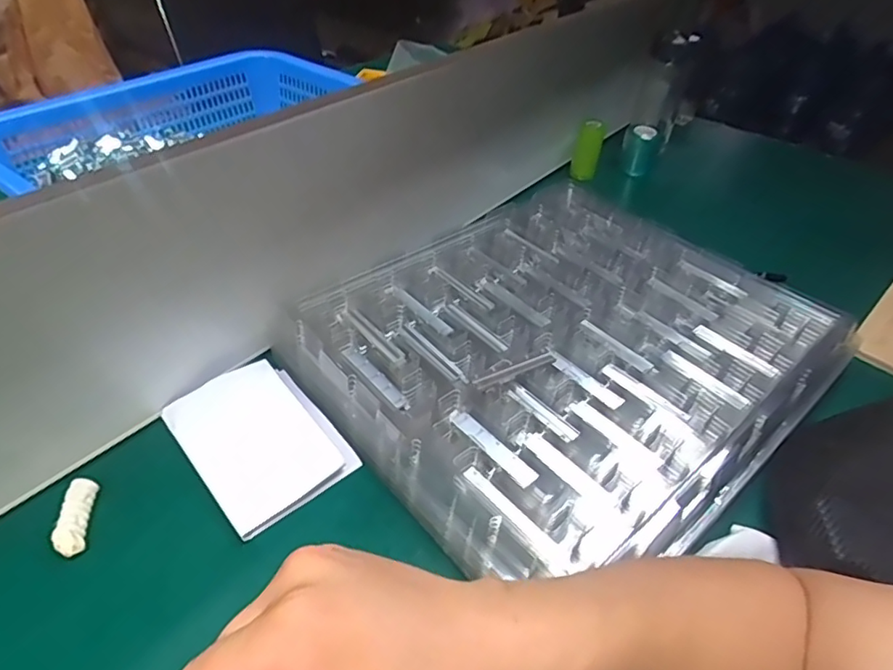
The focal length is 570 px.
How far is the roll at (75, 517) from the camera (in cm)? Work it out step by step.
Opposite edges: (84, 477), (64, 557)
Actual size ≈ 6.1 cm
Size in pixels = √((84 - 64)² + (557 - 477)²) = 82 px
Depth = focal length · actual size / size in pixels = 570 · 6.1 / 82 = 42.4 cm
